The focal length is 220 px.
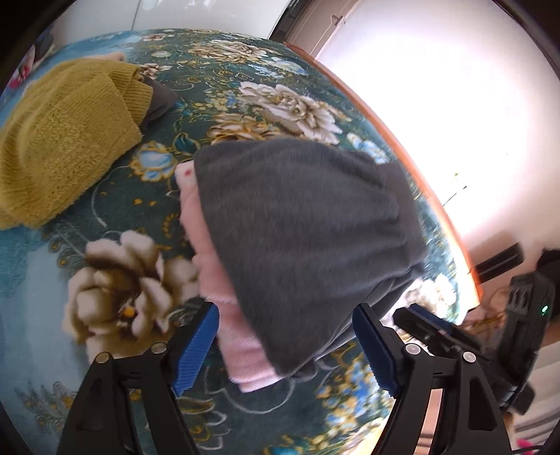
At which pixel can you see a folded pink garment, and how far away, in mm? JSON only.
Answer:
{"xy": [217, 280], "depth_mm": 158}

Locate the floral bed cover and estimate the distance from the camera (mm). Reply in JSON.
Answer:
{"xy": [147, 245], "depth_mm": 195}

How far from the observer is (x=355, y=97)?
76.1 centimetres

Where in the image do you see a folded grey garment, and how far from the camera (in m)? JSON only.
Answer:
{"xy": [308, 227], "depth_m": 0.148}

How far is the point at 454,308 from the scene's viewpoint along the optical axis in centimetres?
38.4

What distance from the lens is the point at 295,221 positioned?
5.73 inches

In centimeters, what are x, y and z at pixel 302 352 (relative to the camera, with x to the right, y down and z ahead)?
(1.2, 6.9, 12.6)

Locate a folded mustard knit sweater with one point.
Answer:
(59, 140)

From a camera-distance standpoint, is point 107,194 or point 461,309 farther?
point 461,309

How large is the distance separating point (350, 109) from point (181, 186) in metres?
0.70

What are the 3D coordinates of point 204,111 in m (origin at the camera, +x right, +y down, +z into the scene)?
(-0.147, -0.249, 0.324)

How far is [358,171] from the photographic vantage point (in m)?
0.19

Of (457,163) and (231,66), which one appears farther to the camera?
(457,163)

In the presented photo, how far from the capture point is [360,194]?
18.1cm

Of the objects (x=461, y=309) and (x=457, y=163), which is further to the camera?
(x=457, y=163)

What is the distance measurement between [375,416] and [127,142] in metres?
0.50

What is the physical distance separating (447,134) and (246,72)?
57.27 inches

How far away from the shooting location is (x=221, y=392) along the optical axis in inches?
6.43

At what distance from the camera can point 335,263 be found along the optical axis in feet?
0.49

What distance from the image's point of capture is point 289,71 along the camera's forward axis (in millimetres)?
612

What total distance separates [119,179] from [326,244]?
0.859ft
